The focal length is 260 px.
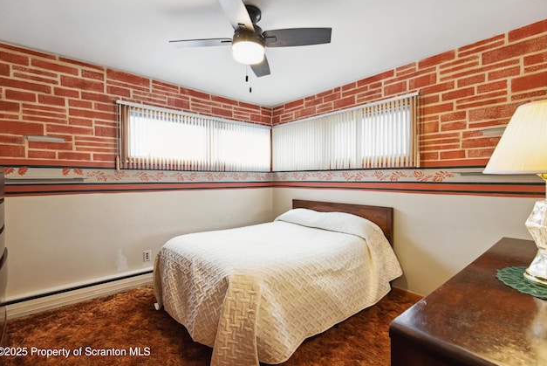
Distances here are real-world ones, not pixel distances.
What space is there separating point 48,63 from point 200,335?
8.81 ft

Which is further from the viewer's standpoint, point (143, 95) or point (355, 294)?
point (143, 95)

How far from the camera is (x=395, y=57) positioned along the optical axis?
7.85ft

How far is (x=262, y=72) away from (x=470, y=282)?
74.6 inches

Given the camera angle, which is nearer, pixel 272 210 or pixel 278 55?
pixel 278 55

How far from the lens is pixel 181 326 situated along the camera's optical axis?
6.77 feet

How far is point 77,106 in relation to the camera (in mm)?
2488

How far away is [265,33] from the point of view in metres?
1.67

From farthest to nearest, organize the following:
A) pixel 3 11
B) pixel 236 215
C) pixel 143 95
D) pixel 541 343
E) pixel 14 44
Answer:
1. pixel 236 215
2. pixel 143 95
3. pixel 14 44
4. pixel 3 11
5. pixel 541 343

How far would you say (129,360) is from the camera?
1.69 metres

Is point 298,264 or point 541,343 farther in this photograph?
point 298,264

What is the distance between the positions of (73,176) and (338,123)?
113 inches

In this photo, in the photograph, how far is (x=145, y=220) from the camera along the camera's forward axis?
9.41 feet

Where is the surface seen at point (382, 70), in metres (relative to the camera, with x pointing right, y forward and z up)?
(1.14, 2.68, 1.18)

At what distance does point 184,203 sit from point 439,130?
2.83 m

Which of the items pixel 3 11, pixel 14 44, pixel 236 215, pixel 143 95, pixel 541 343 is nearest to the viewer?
pixel 541 343

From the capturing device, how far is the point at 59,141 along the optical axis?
238 cm

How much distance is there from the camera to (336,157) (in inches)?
125

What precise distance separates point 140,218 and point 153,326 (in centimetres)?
119

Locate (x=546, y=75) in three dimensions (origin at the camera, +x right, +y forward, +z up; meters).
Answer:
(1.96, 1.83, 0.77)

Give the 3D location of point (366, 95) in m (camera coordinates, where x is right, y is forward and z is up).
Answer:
(1.04, 2.86, 0.98)

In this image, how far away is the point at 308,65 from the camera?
259cm

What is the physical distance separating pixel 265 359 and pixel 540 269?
137 cm
